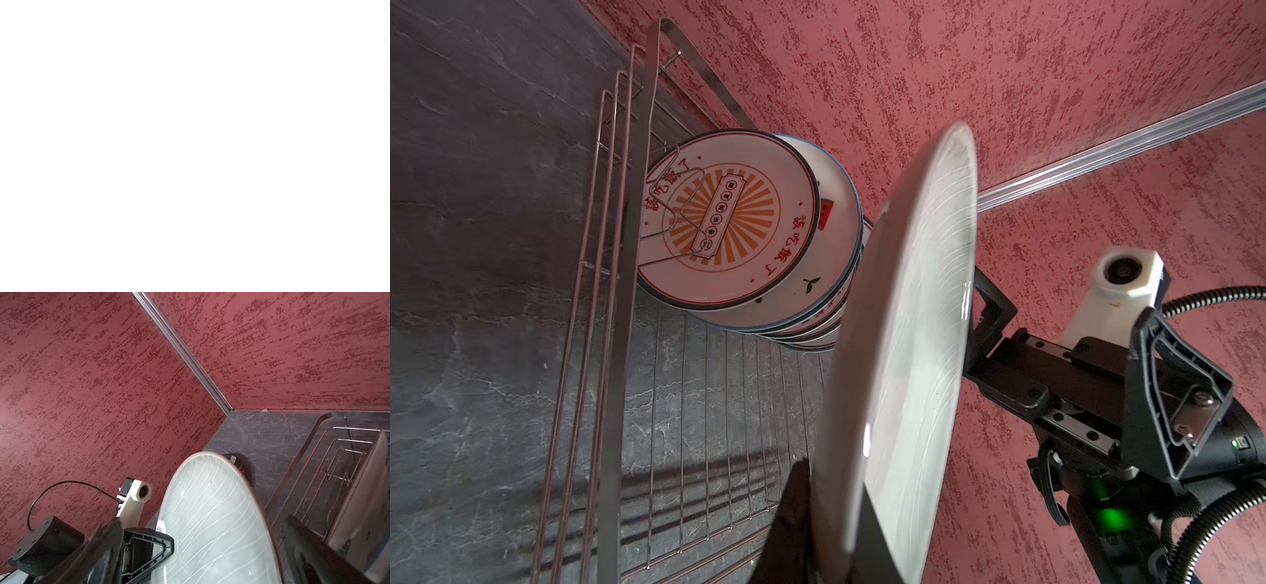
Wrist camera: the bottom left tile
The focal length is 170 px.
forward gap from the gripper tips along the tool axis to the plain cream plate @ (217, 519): 1.9 inches
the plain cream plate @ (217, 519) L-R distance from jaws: Right by 0.7 inches
